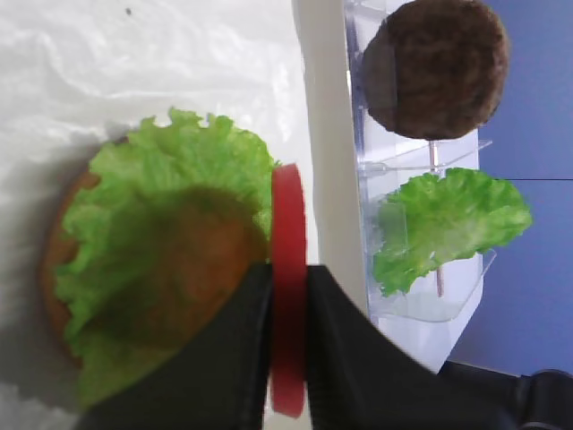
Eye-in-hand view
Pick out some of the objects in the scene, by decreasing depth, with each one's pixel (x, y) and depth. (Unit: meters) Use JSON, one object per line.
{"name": "clear plastic container", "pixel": [386, 160], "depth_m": 0.345}
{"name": "green lettuce leaf", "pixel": [431, 221], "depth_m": 0.308}
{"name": "brown burger patty", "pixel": [432, 69], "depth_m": 0.268}
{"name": "brown burger patty", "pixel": [211, 242], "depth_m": 0.165}
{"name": "green lettuce leaf", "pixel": [116, 225], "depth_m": 0.132}
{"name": "brown burger bun", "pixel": [60, 250], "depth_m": 0.123}

